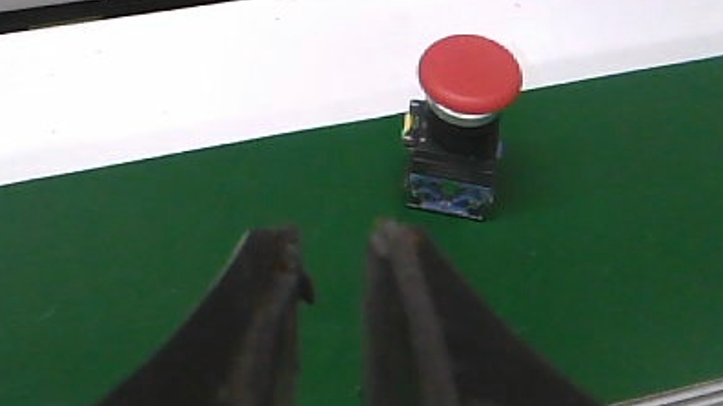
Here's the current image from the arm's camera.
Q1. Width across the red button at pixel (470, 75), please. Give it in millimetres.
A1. About 37 millimetres across.

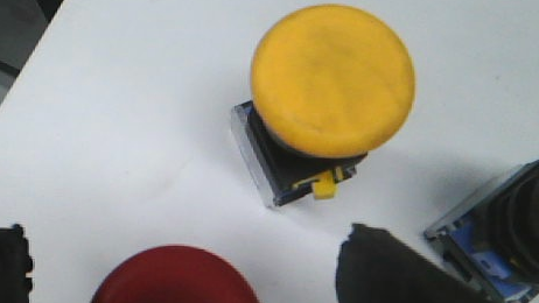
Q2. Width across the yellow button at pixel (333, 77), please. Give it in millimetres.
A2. About 37 millimetres across.

